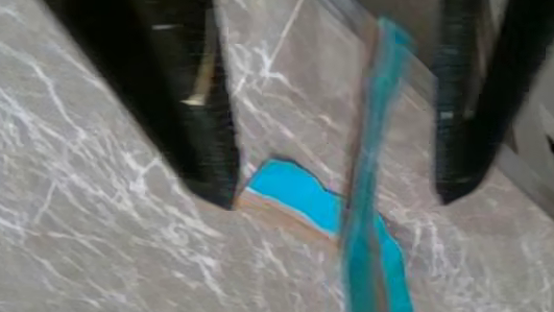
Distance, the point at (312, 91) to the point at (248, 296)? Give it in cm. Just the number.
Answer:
13.8
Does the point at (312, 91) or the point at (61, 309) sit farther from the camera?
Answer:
point at (61, 309)
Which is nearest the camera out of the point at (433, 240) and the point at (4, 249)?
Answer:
point at (433, 240)
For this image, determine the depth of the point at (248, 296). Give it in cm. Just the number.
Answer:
38.9
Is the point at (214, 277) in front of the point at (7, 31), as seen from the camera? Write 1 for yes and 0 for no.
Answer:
0
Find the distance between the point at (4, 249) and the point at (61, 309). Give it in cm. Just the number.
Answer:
4.9
